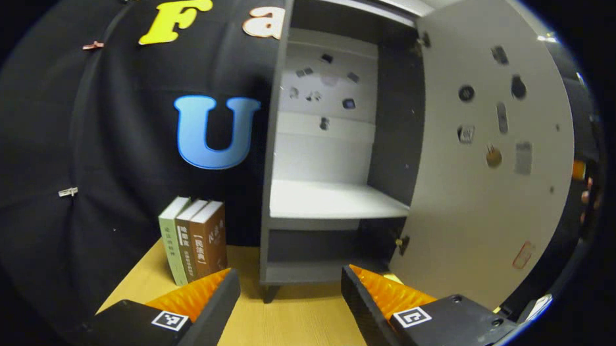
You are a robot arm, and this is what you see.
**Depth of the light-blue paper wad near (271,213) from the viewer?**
I can't tell, because I don't see any light-blue paper wad.

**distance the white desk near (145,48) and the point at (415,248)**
I can't tell, because I don't see any white desk.

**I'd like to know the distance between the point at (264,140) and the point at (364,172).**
That's roughly 0.398 m.

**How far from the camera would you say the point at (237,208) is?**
It's about 0.782 m away.

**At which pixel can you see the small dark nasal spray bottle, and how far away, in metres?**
I can't spot any small dark nasal spray bottle.

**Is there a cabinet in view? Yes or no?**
yes

